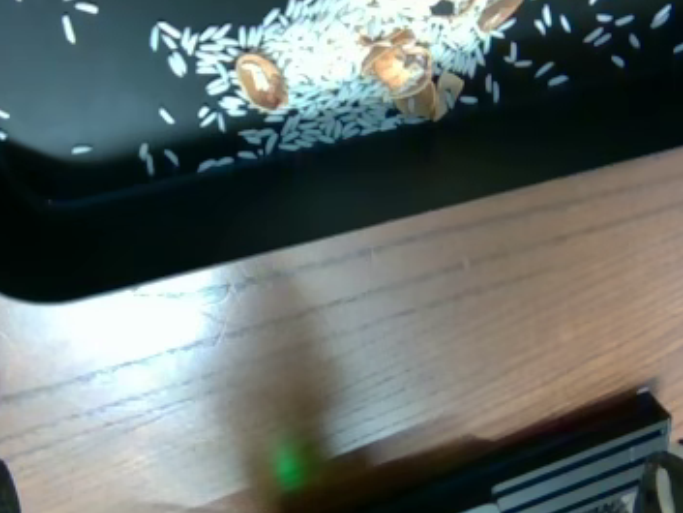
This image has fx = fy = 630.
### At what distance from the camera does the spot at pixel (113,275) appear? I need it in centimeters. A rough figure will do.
18

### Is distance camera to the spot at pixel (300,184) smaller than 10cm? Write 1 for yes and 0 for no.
0

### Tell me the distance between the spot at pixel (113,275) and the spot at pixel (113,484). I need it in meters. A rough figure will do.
0.14

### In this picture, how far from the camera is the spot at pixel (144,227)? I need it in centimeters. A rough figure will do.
19

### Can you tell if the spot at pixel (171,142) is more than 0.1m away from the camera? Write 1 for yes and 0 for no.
1

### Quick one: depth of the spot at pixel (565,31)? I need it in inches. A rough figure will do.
8

